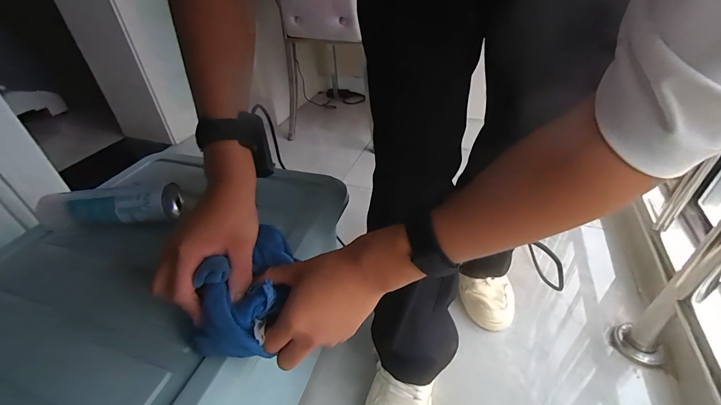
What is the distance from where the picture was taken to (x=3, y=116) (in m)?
0.624

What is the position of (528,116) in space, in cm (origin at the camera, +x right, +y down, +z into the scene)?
(21.4, -11.0, 42.5)

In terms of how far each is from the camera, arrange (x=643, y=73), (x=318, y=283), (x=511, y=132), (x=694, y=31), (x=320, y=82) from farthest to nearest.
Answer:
(x=320, y=82) → (x=511, y=132) → (x=318, y=283) → (x=643, y=73) → (x=694, y=31)

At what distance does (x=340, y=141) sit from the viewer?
1296mm

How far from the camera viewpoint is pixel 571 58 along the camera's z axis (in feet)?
1.283

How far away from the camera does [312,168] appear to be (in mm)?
1213

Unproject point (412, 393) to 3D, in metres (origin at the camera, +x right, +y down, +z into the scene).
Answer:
(0.081, 0.298, 0.519)

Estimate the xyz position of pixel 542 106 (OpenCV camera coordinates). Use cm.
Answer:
(22.7, -12.0, 41.6)

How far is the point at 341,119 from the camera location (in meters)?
1.437

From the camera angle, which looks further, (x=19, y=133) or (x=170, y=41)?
(x=170, y=41)

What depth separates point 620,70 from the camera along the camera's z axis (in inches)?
6.97

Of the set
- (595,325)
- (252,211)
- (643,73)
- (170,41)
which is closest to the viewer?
(643,73)

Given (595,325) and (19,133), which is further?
(595,325)

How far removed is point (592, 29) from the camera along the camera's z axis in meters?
0.374

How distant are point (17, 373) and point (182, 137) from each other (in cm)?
109.6

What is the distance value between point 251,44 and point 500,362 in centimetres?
64.9

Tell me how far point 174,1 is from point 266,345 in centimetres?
32.3

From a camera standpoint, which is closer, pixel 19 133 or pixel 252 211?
pixel 252 211

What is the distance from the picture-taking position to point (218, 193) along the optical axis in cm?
32.2

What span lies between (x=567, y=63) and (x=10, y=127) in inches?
37.62

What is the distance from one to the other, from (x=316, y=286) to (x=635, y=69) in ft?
0.824

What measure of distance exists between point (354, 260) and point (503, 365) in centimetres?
49.4

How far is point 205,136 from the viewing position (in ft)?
1.104
